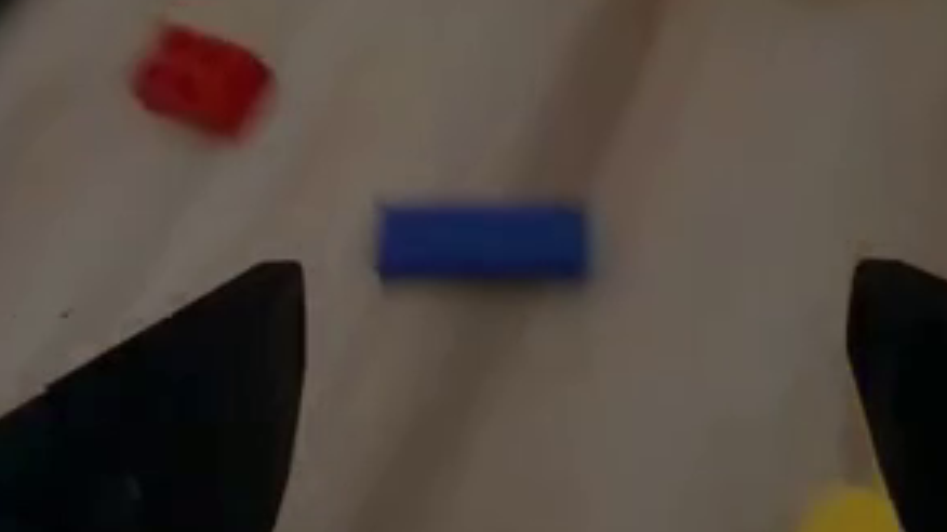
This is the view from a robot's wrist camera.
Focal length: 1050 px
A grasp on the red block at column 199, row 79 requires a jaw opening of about 33 mm.
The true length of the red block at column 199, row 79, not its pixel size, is 47 mm.
